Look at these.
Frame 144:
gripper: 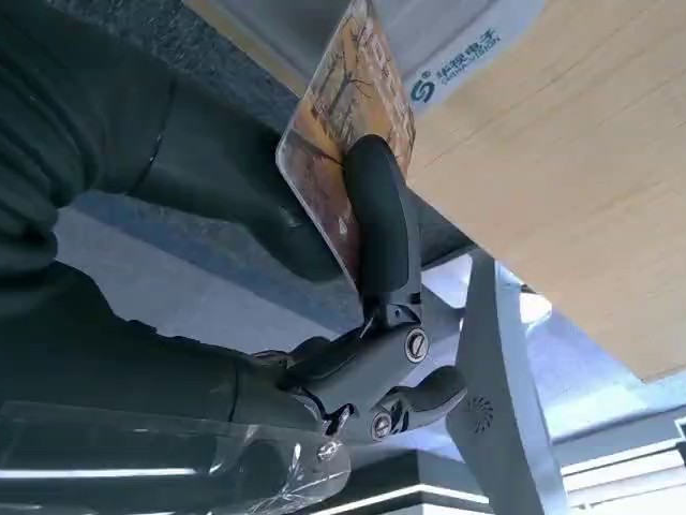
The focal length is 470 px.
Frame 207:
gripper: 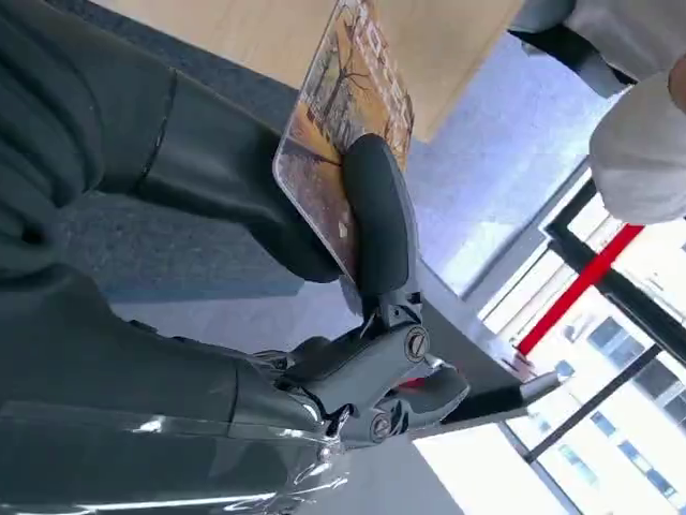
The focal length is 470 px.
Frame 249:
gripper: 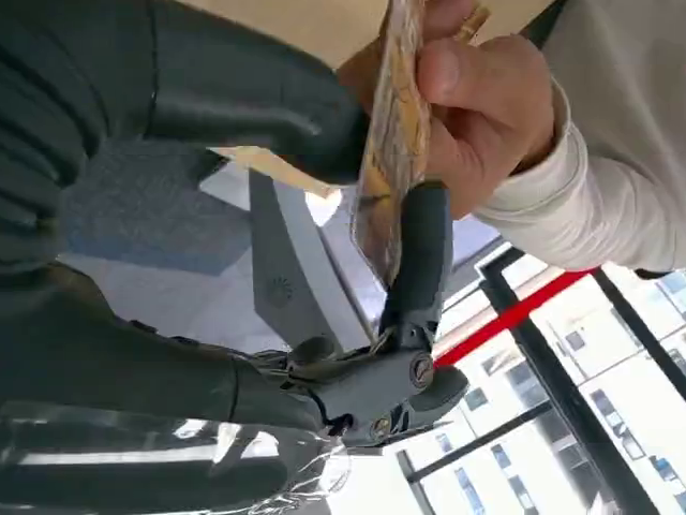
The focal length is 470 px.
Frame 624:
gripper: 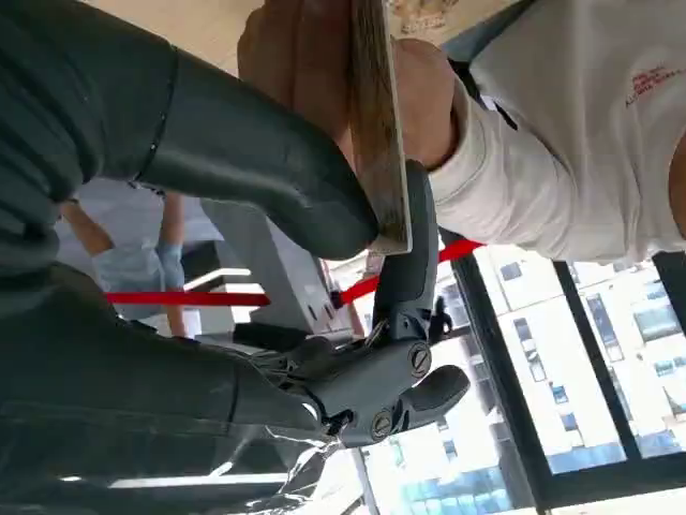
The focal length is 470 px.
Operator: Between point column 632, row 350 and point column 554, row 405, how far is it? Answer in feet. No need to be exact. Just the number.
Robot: 2
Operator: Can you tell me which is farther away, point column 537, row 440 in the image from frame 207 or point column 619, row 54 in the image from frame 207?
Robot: point column 537, row 440 in the image from frame 207
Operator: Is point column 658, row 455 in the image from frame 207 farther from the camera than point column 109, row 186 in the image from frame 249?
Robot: Yep.
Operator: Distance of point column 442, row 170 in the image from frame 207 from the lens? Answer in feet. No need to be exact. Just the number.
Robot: 8
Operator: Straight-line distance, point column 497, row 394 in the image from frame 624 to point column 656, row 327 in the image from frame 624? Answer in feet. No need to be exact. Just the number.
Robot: 4
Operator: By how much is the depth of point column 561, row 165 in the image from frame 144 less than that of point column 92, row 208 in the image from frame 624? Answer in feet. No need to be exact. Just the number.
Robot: 8
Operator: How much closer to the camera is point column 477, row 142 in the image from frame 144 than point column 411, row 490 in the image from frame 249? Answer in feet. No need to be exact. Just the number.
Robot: 12
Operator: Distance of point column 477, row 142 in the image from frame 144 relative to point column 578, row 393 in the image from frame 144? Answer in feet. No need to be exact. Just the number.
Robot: 10
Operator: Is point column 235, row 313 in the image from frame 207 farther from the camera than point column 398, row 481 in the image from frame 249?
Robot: Nope.
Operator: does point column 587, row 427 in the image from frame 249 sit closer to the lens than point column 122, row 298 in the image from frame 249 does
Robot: Nope.
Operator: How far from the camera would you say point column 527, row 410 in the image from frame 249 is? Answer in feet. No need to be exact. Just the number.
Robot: 12
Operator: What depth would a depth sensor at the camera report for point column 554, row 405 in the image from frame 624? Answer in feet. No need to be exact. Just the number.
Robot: 11
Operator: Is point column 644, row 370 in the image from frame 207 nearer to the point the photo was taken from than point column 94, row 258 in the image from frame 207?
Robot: Nope.
